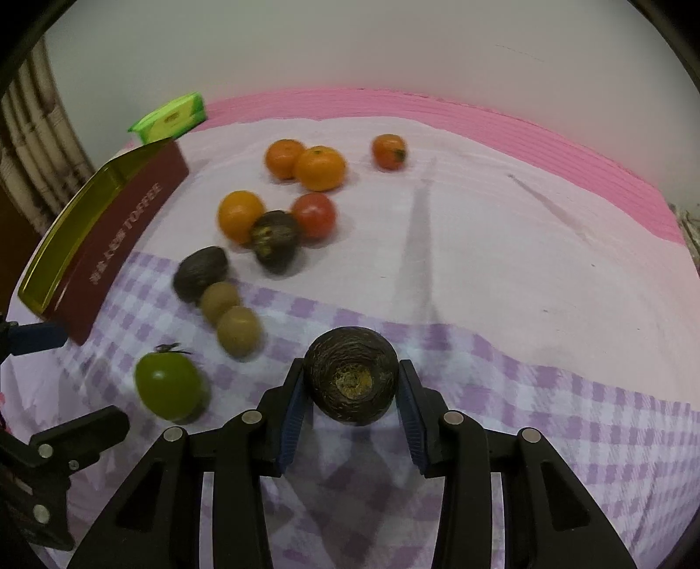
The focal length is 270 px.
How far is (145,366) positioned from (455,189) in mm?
234

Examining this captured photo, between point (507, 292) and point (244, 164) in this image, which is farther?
point (244, 164)

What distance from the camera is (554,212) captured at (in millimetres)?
174

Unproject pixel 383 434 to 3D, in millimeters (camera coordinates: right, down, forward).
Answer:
(15, 62, 110)

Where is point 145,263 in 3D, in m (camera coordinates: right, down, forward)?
(-0.172, -0.028, 0.176)

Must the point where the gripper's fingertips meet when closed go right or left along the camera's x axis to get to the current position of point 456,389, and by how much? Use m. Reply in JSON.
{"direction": "right", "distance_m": 0.044}

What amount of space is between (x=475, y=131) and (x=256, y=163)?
26.0 centimetres

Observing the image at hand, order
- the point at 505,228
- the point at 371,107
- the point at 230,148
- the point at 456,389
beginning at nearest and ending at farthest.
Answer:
the point at 456,389, the point at 505,228, the point at 230,148, the point at 371,107

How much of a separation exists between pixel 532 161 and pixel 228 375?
356mm

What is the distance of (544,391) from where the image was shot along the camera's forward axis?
0.112 meters

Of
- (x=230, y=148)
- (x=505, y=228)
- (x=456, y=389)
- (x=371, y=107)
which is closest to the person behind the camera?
(x=456, y=389)

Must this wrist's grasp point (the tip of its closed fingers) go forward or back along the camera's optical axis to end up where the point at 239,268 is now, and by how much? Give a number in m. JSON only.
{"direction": "forward", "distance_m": 0.037}

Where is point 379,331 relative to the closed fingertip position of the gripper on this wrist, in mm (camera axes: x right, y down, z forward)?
(13, -18, 8)

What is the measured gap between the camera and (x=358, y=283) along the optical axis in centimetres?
15.4

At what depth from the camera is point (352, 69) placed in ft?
1.052

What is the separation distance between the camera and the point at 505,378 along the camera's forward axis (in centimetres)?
11.9

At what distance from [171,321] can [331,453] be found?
5.02 inches

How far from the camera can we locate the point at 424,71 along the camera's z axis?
0.293 meters

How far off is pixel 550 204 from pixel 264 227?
0.749ft

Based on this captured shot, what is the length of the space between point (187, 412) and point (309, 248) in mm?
121

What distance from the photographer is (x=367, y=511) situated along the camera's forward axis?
91 mm

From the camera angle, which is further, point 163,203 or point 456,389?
point 163,203

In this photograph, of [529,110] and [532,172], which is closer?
[532,172]

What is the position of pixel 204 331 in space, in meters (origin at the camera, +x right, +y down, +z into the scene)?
(-0.088, 0.021, 0.142)

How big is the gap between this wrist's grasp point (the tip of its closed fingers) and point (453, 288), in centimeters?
7.2

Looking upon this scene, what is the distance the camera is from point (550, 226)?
169 mm

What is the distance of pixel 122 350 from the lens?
13.5cm
